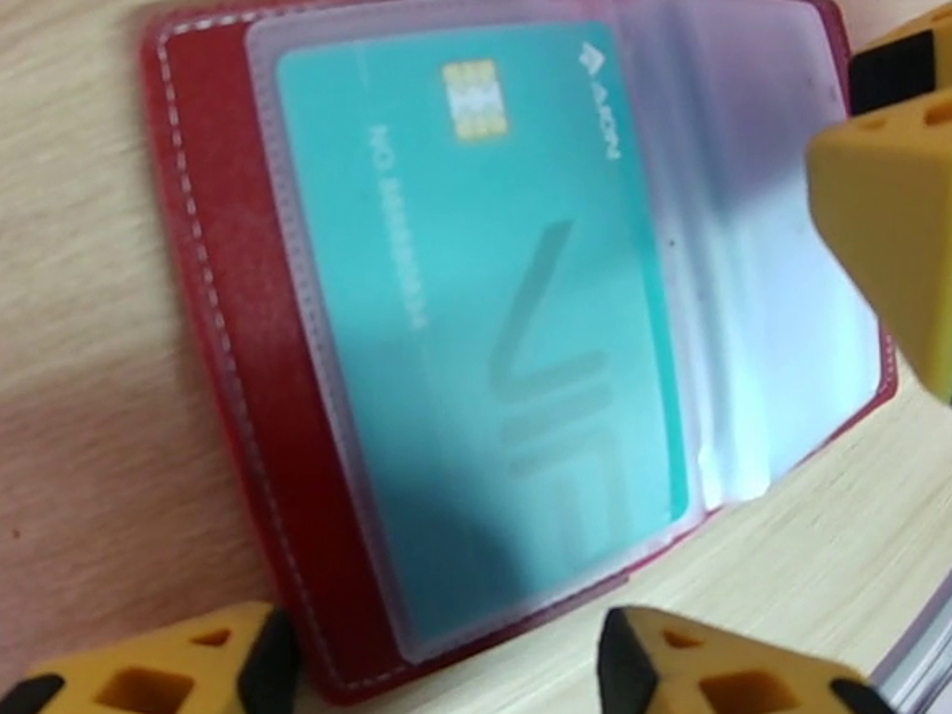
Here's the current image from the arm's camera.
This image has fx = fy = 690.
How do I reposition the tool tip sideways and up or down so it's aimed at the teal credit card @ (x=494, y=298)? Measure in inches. 0.2 in right, 1.6 in up
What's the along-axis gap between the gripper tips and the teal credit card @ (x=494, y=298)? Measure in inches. roughly 1.1 in
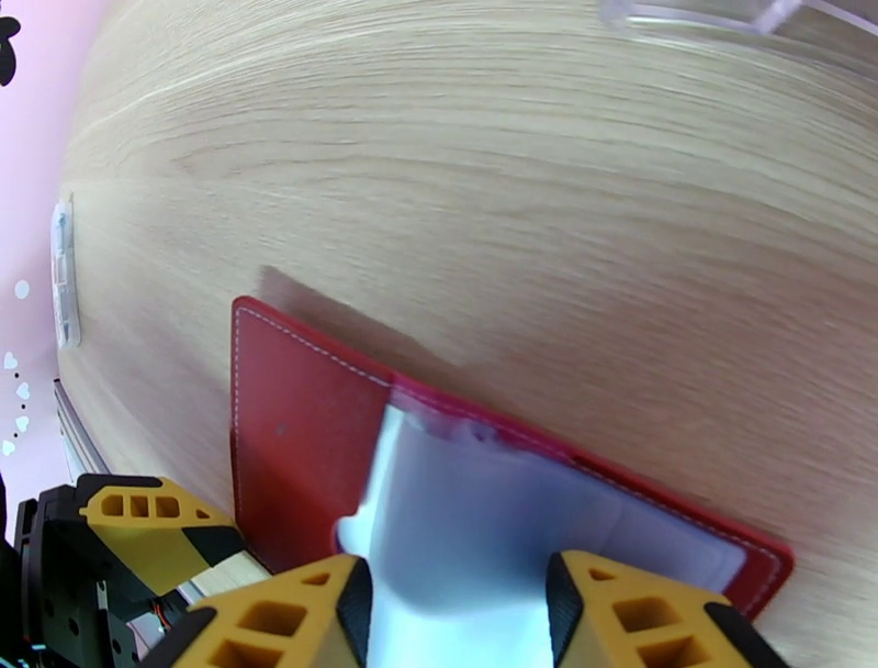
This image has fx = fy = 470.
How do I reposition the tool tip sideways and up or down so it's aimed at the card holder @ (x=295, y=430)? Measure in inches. 1.8 in left, 0.3 in up
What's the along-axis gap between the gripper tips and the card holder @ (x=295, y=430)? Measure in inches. roughly 1.6 in
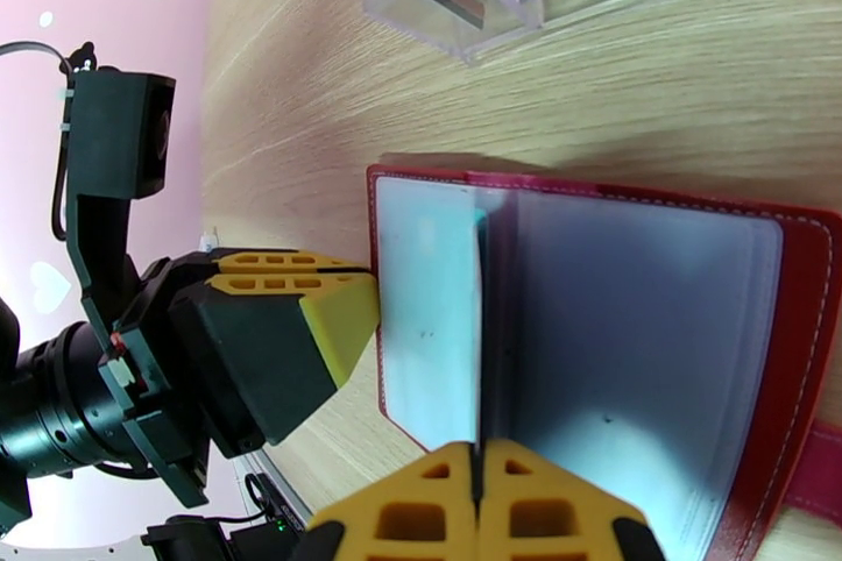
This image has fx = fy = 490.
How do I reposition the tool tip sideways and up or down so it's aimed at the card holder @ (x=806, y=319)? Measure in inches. 2.2 in right, 1.5 in up
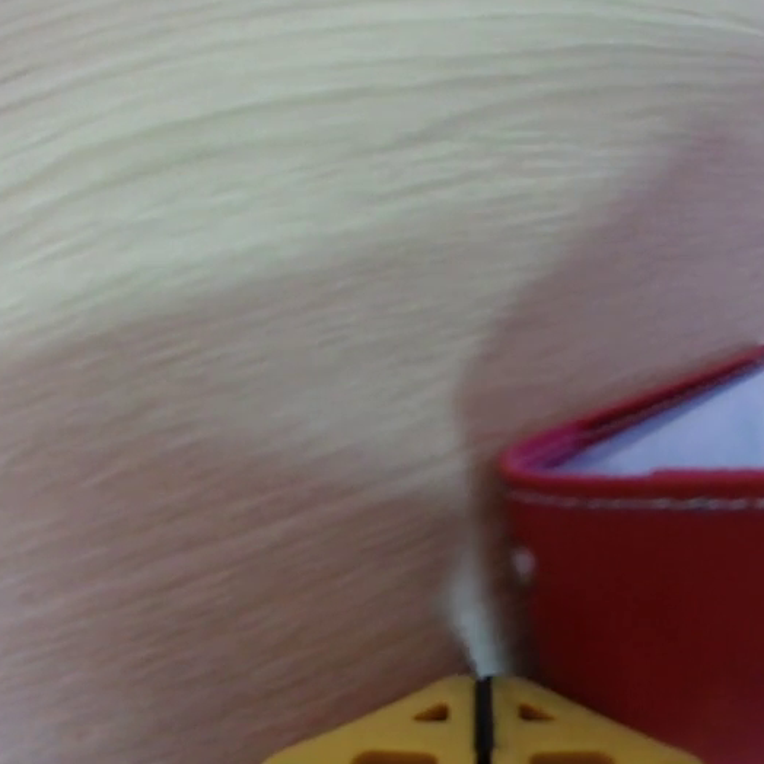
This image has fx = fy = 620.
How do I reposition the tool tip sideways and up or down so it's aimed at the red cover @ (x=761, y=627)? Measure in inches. 1.3 in right, 1.1 in up
